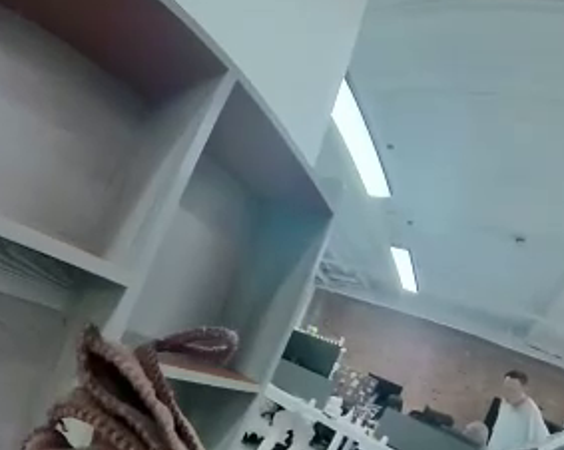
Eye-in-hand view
Please verify whether the lens is less than 0.09m from pixel column 62, row 375.
Answer: No.
Please verify whether the lens is less than 0.54m from pixel column 70, row 271.
Answer: Yes.
Please verify whether the lens is less than 2m from pixel column 411, row 405.
Answer: No.
Please verify whether the lens is less than 1m from pixel column 323, row 341.
Answer: No.
Please verify whether the lens is less than 1m from pixel column 429, row 144.
Answer: No.
Please verify whether the lens is less than 0.05m from pixel column 136, row 429.
Answer: No.
Is pixel column 349, row 98 less than 4m out from the lens?
Answer: Yes.
